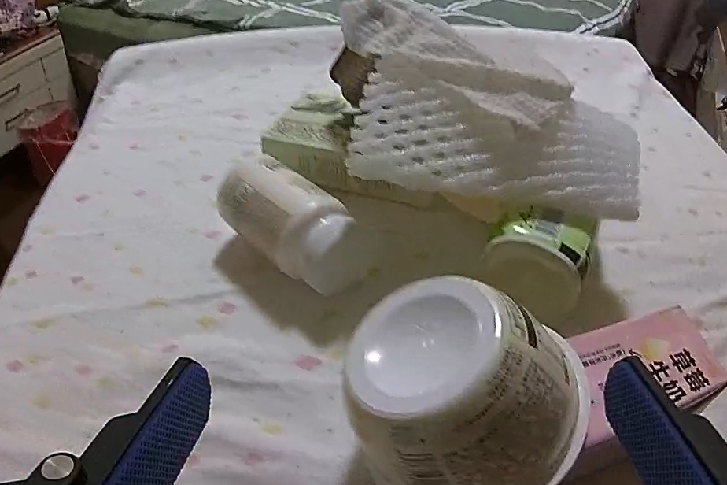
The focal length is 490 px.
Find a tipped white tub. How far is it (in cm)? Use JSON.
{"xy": [468, 407], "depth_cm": 13.0}
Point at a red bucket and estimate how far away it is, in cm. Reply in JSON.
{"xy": [47, 139], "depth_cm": 140.3}
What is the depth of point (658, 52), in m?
2.53
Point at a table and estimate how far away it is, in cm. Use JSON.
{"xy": [106, 265], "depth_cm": 25.6}
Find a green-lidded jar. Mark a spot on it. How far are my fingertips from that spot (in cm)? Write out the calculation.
Where the fingertips would meet: pixel (399, 358), depth ≈ 13.1 cm
Green-lidded jar: pixel (539, 257), depth ≈ 20.8 cm
Ahead = object depth − fingertip depth = 20.8 − 13.1 = 7.7 cm
Right of the fingertips ≈ 6.2 cm
Down from the fingertips ≈ -2.3 cm
Distance = √(ahead² + right² + down²) = √(7.7² + 6.2² + (-2.3)²) = 10.1 cm
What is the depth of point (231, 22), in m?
1.14
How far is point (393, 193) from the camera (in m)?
0.30
